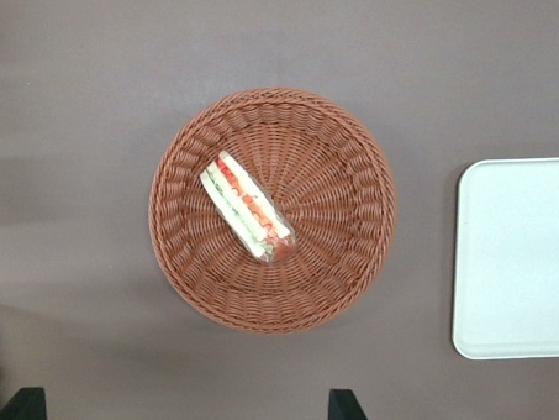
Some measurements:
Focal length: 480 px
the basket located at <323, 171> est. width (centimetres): 28.8
